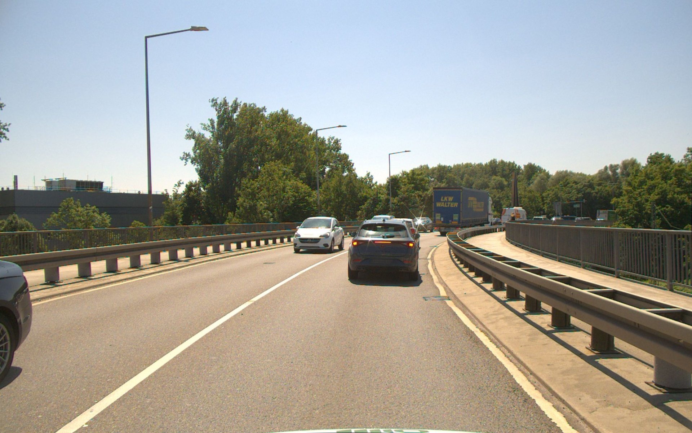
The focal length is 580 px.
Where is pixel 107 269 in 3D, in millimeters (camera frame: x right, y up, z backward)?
(-6489, -1439, -15476)

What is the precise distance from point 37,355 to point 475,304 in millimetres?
6559

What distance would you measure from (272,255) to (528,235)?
9913 millimetres

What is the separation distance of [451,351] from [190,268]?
1190cm

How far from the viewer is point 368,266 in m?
13.2

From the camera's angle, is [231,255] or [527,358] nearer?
[527,358]

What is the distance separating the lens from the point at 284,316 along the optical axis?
29.2 ft

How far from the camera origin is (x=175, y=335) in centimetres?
744

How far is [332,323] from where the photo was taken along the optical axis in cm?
835

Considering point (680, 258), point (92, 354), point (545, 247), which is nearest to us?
point (92, 354)

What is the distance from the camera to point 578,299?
6109mm

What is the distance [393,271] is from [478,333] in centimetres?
583

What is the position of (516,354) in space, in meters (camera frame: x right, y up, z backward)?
(1.80, -1.47, -6.36)

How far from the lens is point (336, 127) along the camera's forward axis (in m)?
48.7

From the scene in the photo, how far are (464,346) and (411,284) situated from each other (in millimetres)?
6555

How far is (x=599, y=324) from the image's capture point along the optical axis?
541 centimetres

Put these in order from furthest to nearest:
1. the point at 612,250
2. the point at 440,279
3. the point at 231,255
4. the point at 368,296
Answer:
the point at 231,255, the point at 440,279, the point at 612,250, the point at 368,296

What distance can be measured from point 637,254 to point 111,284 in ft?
36.6

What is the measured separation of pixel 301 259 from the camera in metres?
20.8

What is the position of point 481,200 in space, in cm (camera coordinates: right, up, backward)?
(1307, 119, -5853)

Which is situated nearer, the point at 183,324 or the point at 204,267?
the point at 183,324

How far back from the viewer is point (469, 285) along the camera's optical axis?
12.1m
